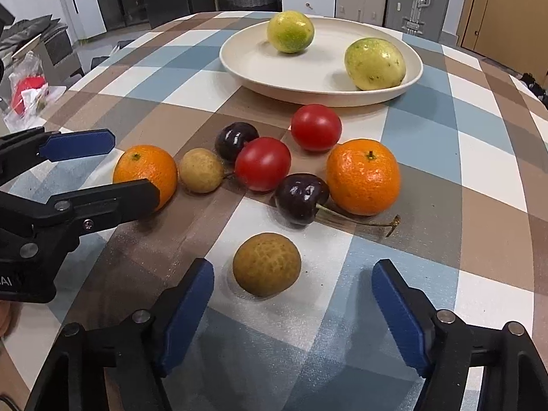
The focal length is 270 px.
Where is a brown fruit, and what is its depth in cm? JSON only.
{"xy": [266, 265], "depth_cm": 10.2}
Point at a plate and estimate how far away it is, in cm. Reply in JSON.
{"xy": [312, 76], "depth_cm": 22.9}
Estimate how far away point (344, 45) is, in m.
0.272
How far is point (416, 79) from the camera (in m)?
0.184
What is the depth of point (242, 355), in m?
0.101
